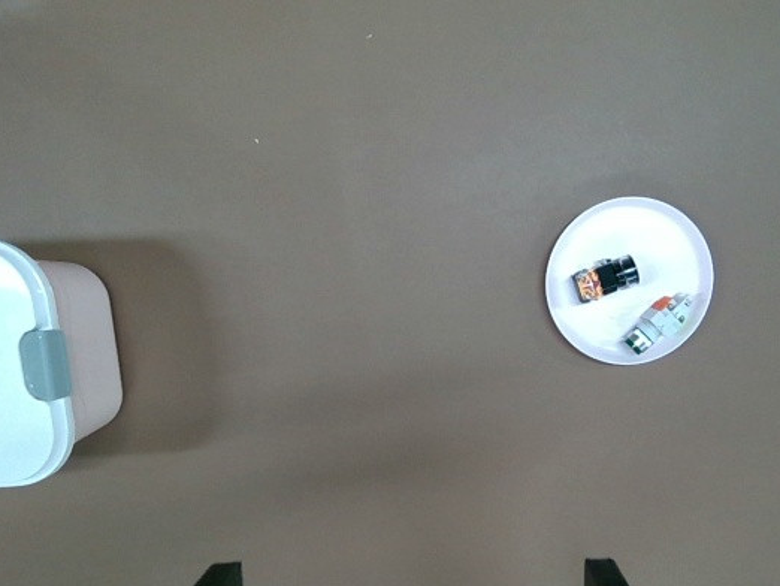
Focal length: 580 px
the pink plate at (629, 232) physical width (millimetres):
186
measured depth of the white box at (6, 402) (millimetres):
536
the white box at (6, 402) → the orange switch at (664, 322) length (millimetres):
660
